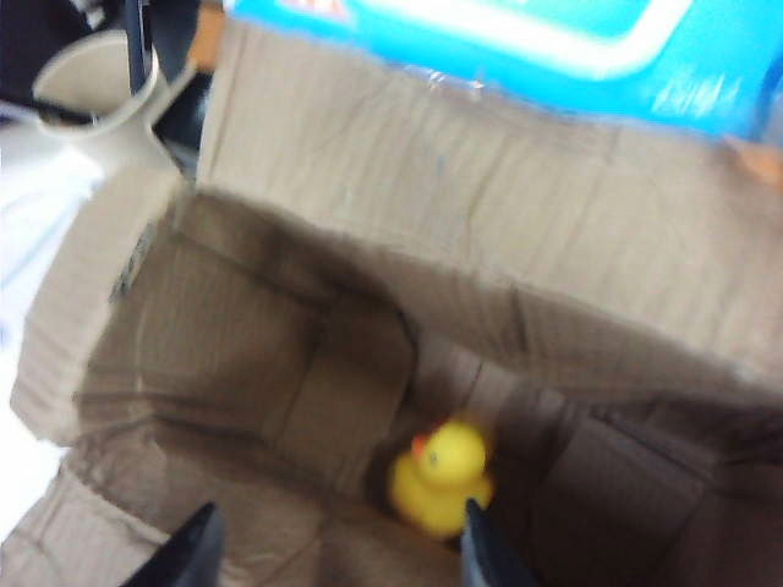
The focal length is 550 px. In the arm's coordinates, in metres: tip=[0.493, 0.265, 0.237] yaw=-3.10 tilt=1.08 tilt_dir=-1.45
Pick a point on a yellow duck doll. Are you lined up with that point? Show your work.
Yellow duck doll: pixel (441, 478)
Going straight down, the gripper lands at: (426, 562)
Gap right in the picture ≈ 0.003 m
Gap up in the picture ≈ 0.033 m
Picture right, in the arm's axes = (cos(yaw), sin(yaw)) = (cos(-3.10), sin(-3.10)) = (-0.999, -0.042)
Picture up, in the arm's axes = (-sin(yaw), cos(yaw)) = (0.042, -0.999)
Move = gap right * picture right + gap up * picture up = 0.003 * (-0.999, -0.042) + 0.033 * (0.042, -0.999) = (-0.002, -0.033) m
Goal = tip + move = (0.493, 0.265) + (-0.002, -0.033) = (0.491, 0.232) m
Distance to move = sqrt((-0.002)^2 + (-0.033)^2) = 0.033 m
Lined up (within 0.02 m)? 0.033 >= 0.02, so no
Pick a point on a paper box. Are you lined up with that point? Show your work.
Paper box: pixel (366, 160)
Going straight down, the gripper lands at: (426, 562)
Gap right in the picture ≈ -0.006 m
Gap up in the picture ≈ 0.102 m
Picture right, in the arm's axes = (cos(yaw), sin(yaw)) = (cos(-3.10), sin(-3.10)) = (-0.999, -0.042)
Picture up, in the arm's axes = (-sin(yaw), cos(yaw)) = (0.042, -0.999)
Move = gap right * picture right + gap up * picture up = -0.006 * (-0.999, -0.042) + 0.102 * (0.042, -0.999) = (0.010, -0.102) m
Goal = tip + move = (0.493, 0.265) + (0.010, -0.102) = (0.503, 0.163) m
Distance to move = sqrt(0.010^2 + (-0.102)^2) = 0.102 m
Lined up (within 0.02 m)? 0.102 >= 0.02, so no
